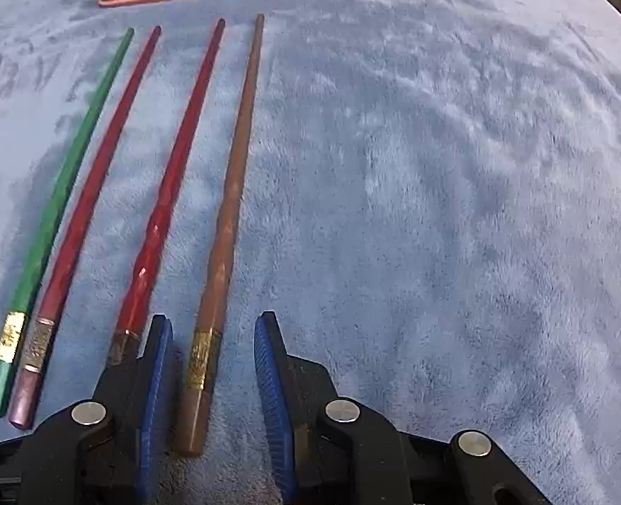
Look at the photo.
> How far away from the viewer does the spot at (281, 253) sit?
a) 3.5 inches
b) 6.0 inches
b
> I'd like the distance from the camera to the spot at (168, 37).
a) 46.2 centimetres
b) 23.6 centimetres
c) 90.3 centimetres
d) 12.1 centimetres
b
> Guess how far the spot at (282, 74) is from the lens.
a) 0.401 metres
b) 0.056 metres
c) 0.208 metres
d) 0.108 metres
c
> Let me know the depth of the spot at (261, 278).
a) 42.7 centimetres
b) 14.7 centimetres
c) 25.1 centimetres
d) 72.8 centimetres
b
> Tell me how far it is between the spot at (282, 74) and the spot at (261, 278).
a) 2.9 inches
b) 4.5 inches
b
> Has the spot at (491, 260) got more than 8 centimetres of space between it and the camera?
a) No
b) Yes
b
